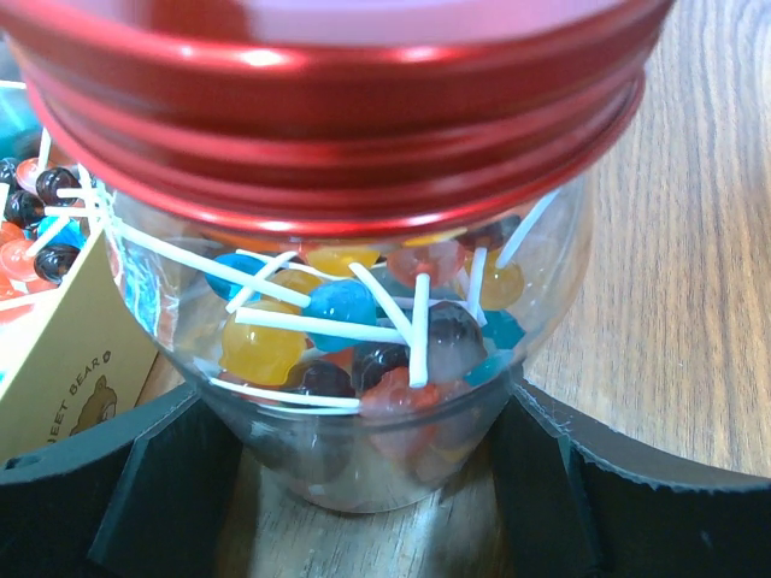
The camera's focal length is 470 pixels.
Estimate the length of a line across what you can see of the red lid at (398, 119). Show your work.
Real size ≈ 7.0 cm
Endpoints: (42, 119), (630, 119)
Apparent size = 630 − 42 = 588 px
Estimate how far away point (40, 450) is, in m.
0.079
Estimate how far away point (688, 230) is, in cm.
19.3
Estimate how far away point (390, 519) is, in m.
0.131
